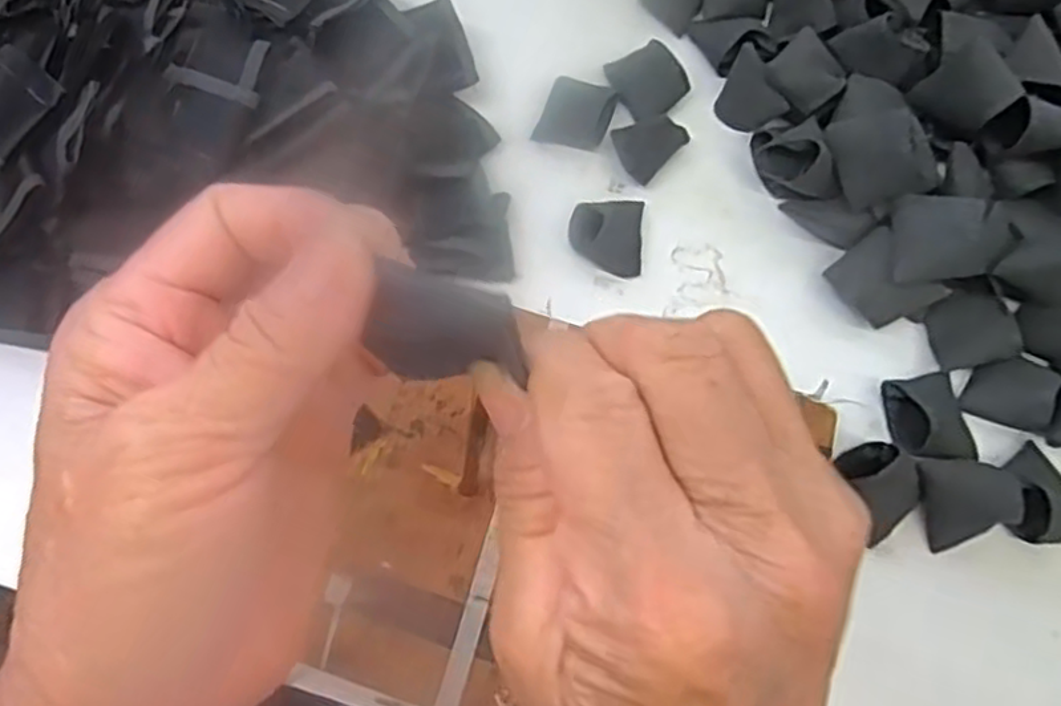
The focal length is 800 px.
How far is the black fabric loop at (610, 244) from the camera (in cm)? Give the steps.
Endpoints: (618, 200), (618, 278)
Real span ≈ 4.0 cm
Span in pixels = 278 − 200 = 78 px
Depth = focal length × real span / span in pixels = 800 × 4.0 / 78 = 41.0 cm
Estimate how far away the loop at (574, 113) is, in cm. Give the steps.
Endpoints: (587, 82), (563, 147)
Real span ≈ 3.7 cm
Span in pixels = √((587 − 563)² + (147 − 82)²) = 69 px
Depth = focal length × real span / span in pixels = 800 × 3.7 / 69 = 42.9 cm
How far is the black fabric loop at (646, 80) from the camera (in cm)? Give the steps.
Endpoints: (618, 99), (682, 66)
Real span ≈ 4.0 cm
Span in pixels = √((682 − 618)² + (99 − 66)²) = 72 px
Depth = focal length × real span / span in pixels = 800 × 4.0 / 72 = 44.4 cm
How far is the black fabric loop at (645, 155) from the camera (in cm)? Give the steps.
Endpoints: (682, 126), (631, 179)
Real span ≈ 3.9 cm
Span in pixels = √((682 − 631)² + (179 − 126)²) = 74 px
Depth = focal length × real span / span in pixels = 800 × 3.9 / 74 = 42.2 cm
